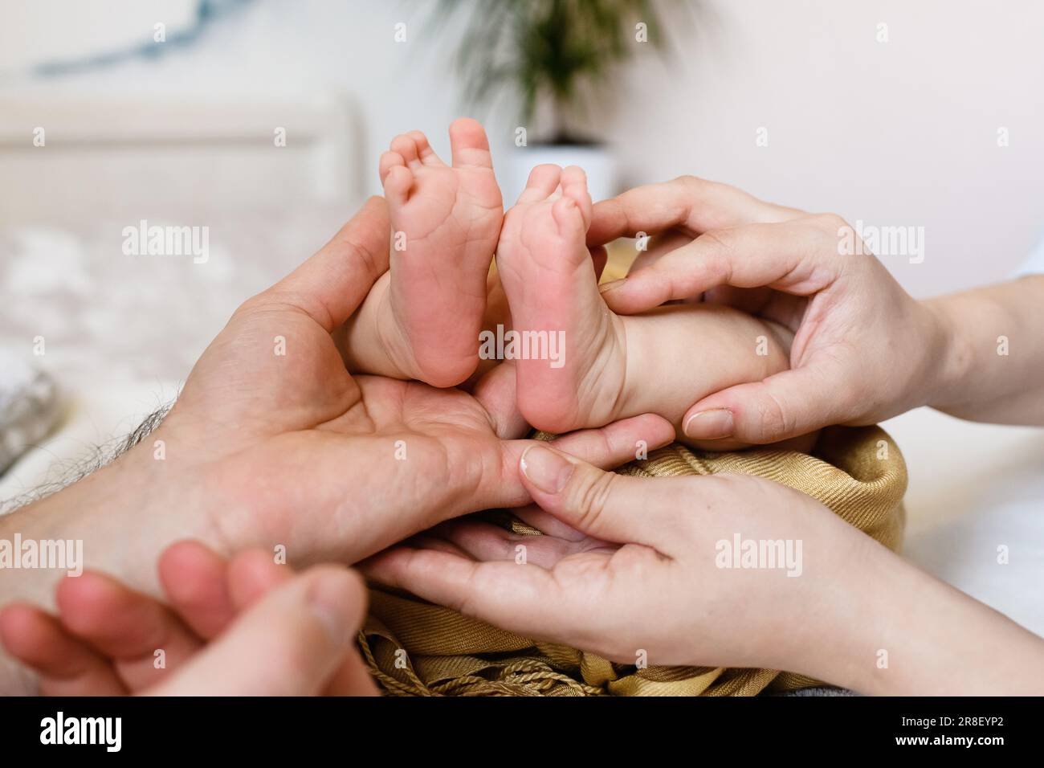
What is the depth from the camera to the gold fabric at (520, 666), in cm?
33.7
